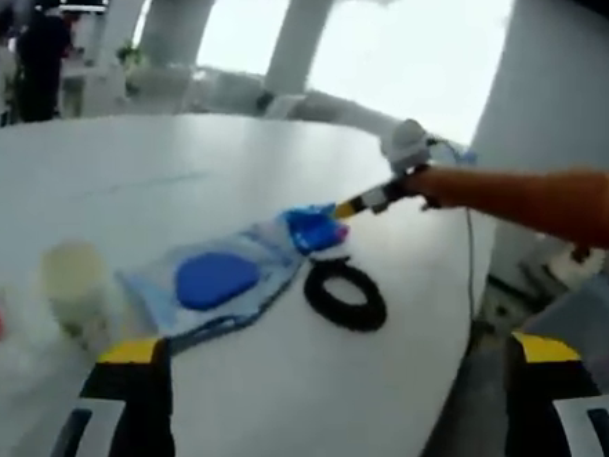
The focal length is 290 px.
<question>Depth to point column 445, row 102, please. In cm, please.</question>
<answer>206.4 centimetres</answer>
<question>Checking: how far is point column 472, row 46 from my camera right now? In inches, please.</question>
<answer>69.4 inches</answer>
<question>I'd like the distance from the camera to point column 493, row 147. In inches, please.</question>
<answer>74.5 inches</answer>
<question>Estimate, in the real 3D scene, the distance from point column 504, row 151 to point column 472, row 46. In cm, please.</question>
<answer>92.6 centimetres</answer>
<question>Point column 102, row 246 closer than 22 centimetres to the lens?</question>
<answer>No</answer>
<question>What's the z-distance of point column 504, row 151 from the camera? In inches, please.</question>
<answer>72.4 inches</answer>
